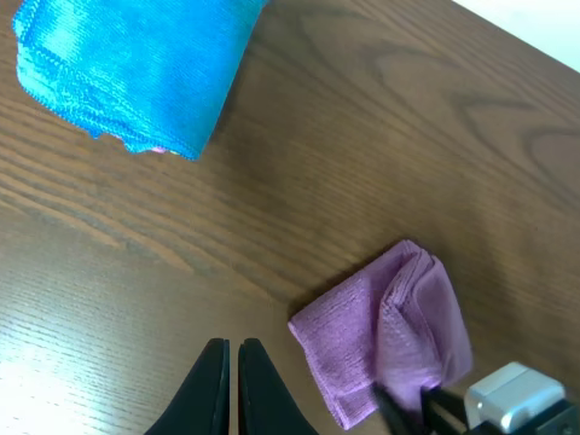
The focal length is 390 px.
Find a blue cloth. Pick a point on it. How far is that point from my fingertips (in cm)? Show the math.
Where the fingertips would meet: at (228, 356), depth ≈ 9.5 cm
Blue cloth: at (127, 62), depth ≈ 23.8 cm
Ahead = object depth − fingertip depth = 23.8 − 9.5 = 14.3 cm
Right of the fingertips ≈ -6.3 cm
Down from the fingertips ≈ -12.9 cm
Total distance = √(ahead² + right² + down²) = √(14.3² + (-6.3)² + (-12.9)²) = 20.3 cm
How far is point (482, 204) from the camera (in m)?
0.40
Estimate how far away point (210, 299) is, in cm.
33.2
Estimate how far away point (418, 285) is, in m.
0.32
